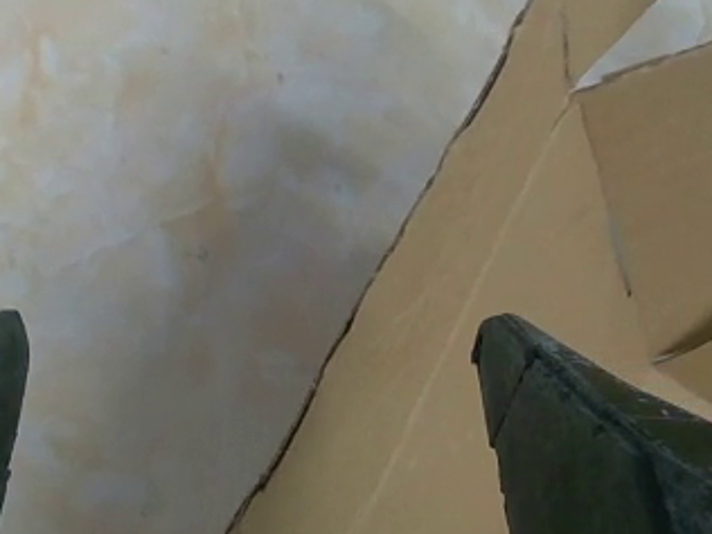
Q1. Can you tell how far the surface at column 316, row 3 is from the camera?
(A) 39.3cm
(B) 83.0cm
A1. (A) 39.3cm

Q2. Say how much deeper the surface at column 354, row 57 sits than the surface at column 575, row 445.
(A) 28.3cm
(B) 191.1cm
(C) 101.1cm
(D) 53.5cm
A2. (A) 28.3cm

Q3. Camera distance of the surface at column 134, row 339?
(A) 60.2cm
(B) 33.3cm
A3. (B) 33.3cm

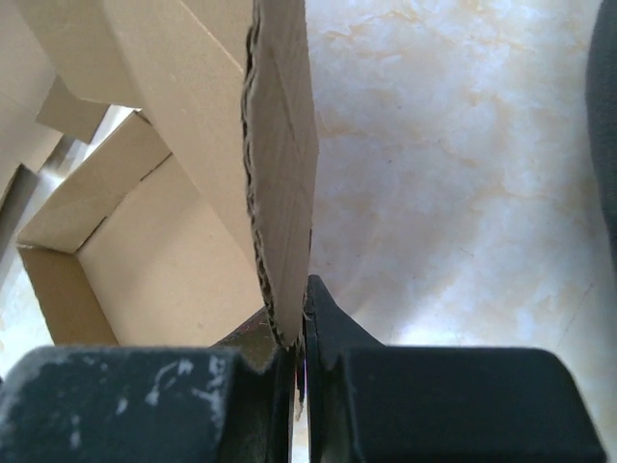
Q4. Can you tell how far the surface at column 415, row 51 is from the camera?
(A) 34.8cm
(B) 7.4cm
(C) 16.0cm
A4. (A) 34.8cm

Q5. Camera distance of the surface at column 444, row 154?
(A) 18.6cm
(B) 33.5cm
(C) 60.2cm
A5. (B) 33.5cm

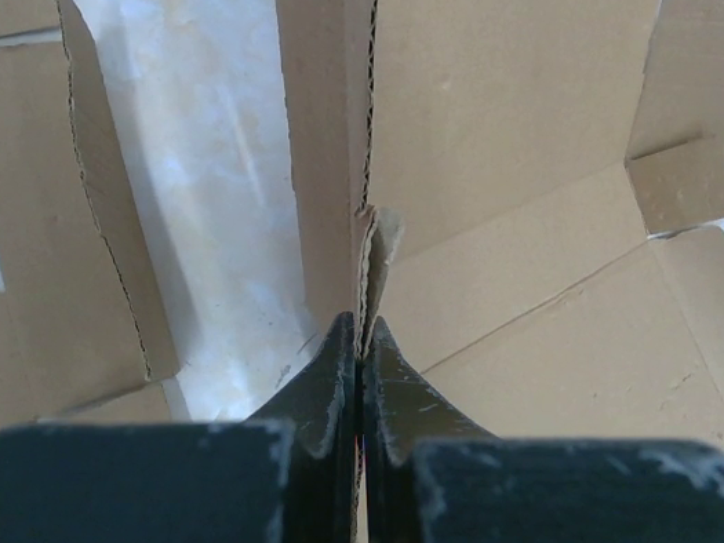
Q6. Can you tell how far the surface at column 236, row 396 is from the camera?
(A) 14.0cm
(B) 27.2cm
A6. (B) 27.2cm

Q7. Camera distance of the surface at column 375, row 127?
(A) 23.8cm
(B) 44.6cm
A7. (A) 23.8cm

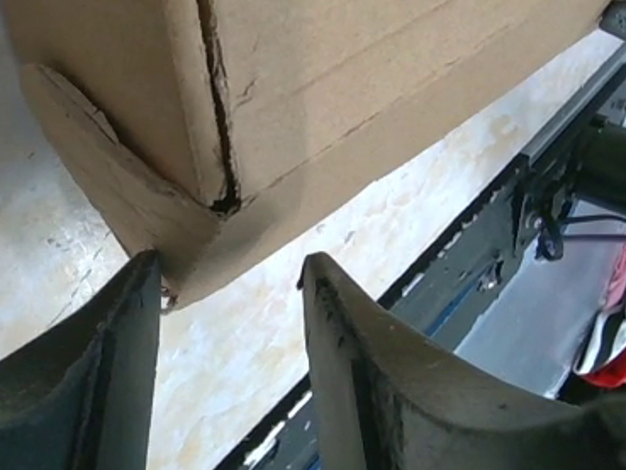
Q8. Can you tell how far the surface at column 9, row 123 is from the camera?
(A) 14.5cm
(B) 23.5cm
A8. (A) 14.5cm

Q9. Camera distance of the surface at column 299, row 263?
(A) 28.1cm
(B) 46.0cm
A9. (A) 28.1cm

